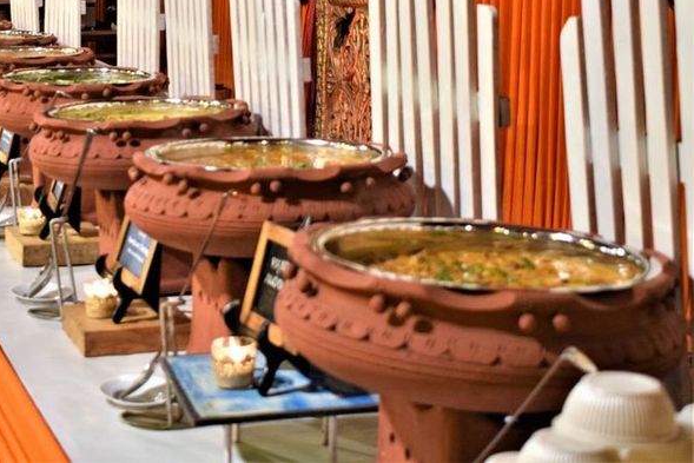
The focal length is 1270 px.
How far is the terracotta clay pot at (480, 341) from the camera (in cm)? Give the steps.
Edge pixels: (281, 333), (686, 333)
Real size ≈ 35.6 cm
Size in pixels = 686 - 281 = 405 px
Distance = focal length × real size / size in pixels = 1270 × 35.6 / 405 = 111.6 cm
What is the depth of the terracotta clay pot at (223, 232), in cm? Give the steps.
Edge pixels: (123, 205), (416, 205)
Real size ≈ 38.0 cm
Size in pixels = 416 - 123 = 293 px
Distance = focal length × real size / size in pixels = 1270 × 38.0 / 293 = 164.7 cm
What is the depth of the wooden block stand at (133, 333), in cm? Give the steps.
Edge pixels: (61, 325), (189, 336)
Real size ≈ 18.6 cm
Size in pixels = √((189 - 61)² + (336 - 325)²) = 128 px
Distance = focal length × real size / size in pixels = 1270 × 18.6 / 128 = 184.5 cm
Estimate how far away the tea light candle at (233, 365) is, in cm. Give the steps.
Edge pixels: (233, 335), (233, 389)
Real size ≈ 5.9 cm
Size in pixels = 389 - 335 = 54 px
Distance = focal length × real size / size in pixels = 1270 × 5.9 / 54 = 138.8 cm
